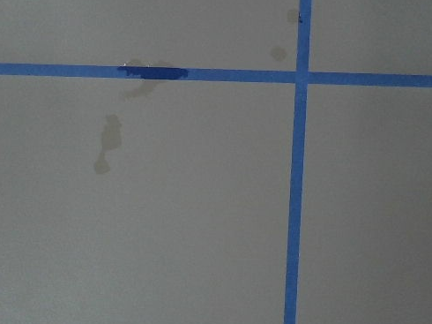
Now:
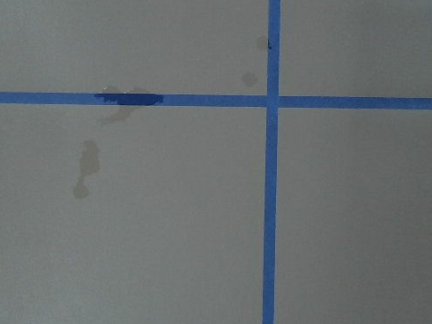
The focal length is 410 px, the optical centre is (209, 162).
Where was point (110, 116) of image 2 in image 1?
[133, 90]
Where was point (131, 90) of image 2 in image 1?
[155, 63]
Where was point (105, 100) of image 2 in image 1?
[128, 73]
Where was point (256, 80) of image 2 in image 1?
[285, 55]
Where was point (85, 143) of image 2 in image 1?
[106, 117]
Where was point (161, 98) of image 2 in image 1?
[186, 72]
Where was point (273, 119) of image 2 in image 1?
[302, 96]
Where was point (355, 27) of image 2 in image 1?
[390, 1]
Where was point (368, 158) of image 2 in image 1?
[400, 138]
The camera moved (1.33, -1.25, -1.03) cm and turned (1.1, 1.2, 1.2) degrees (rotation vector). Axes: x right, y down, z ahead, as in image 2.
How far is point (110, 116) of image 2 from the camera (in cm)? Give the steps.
Same point in image 1: (133, 90)
Lens distortion: small
Corrected for the turn = (133, 90) rotated by (-1.1, -1.2, -1.2) degrees = (123, 100)
Shift in y = 100 - 116 = -16 px
Pixels from centre = 100 - 162 = -62 px
Depth = (focal length * move down - pixels from centre * move ahead) / shift = (410 * (-1.25) - (-62) * (-1.03)) / (-16) = (-512.5 - 63.86) / (-16) = -576.36 / (-16) = 36.0 cm
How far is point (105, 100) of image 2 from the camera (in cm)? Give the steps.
Same point in image 1: (128, 73)
Lens distortion: small
Corrected for the turn = (128, 73) rotated by (-1.1, -1.2, -1.2) degrees = (118, 83)
Shift in y = 83 - 100 = -17 px
Pixels from centre = 83 - 162 = -79 px
Depth = (focal length * move down - pixels from centre * move ahead) / shift = (410 * (-1.25) - (-79) * (-1.03)) / (-17) = (-512.5 - 81.37) / (-17) = -593.87 / (-17) = 34.9 cm
